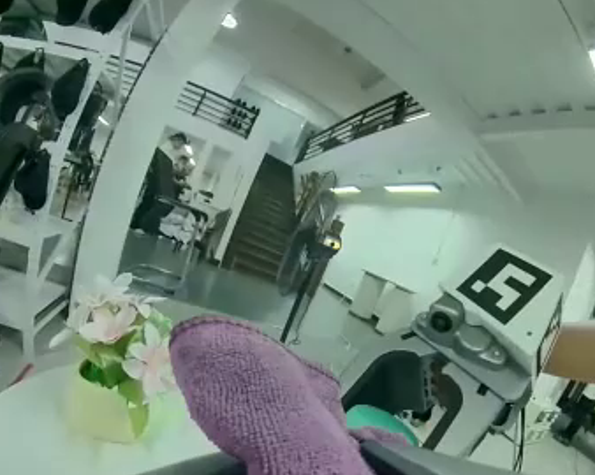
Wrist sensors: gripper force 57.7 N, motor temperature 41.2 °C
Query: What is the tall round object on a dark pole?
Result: It is a large standing fan.
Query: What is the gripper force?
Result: 57.7 N
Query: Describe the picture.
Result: A tilted view of a white workshop-like room shows a purple cloth held up close, pale pink flowers in a pot on a white table, a large fan, a staircase and a box with a black-and-white marker.
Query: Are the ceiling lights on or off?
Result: On.
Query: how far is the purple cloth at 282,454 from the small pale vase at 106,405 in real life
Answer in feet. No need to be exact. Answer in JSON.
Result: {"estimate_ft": 1}
